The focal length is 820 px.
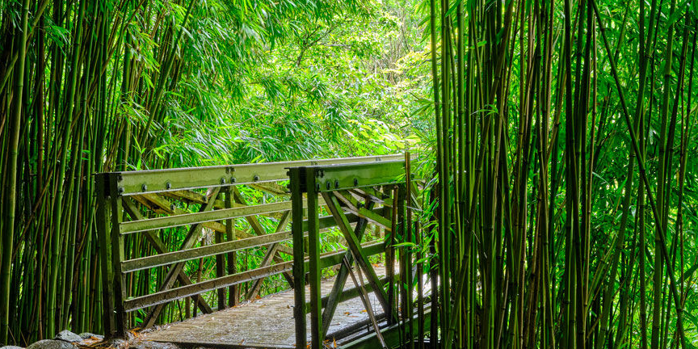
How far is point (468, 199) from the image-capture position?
234 cm

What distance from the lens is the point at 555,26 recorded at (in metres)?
2.29

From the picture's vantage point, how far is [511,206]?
2.22 meters

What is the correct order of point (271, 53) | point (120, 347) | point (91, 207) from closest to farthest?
1. point (120, 347)
2. point (91, 207)
3. point (271, 53)

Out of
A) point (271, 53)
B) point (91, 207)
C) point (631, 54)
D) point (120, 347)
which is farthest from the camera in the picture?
point (271, 53)

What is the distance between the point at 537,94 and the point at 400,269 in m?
1.33

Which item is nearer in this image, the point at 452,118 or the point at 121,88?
the point at 452,118

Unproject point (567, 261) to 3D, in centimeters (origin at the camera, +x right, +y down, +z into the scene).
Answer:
(54, 22, 213)

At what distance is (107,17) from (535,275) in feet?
6.97

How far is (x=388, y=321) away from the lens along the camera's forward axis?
334cm

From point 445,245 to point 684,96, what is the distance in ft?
2.46

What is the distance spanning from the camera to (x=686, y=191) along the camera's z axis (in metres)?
2.24

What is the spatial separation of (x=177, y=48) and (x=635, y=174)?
254 cm

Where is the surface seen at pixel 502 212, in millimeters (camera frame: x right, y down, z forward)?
(406, 104, 2269)

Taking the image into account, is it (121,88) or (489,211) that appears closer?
(489,211)

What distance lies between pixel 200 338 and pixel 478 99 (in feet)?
4.99

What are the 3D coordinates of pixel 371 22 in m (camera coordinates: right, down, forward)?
(0.19, -1.42, 7.89)

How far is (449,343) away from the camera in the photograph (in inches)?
93.8

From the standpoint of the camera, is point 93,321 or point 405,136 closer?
point 93,321

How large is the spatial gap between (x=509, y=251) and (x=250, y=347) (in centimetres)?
116

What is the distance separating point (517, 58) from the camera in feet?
9.38

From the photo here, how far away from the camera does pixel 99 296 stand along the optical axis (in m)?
3.68

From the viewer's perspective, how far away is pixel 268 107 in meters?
6.75
